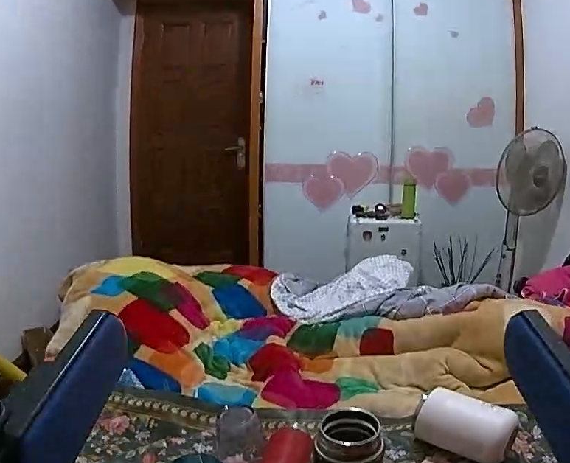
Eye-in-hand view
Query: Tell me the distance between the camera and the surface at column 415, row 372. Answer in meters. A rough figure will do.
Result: The camera sees the surface at column 415, row 372 at a depth of 0.9 metres.
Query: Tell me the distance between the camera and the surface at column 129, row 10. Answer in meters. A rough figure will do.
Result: The camera sees the surface at column 129, row 10 at a depth of 2.8 metres.
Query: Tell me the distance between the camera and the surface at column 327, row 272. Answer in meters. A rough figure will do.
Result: The camera sees the surface at column 327, row 272 at a depth of 2.5 metres.
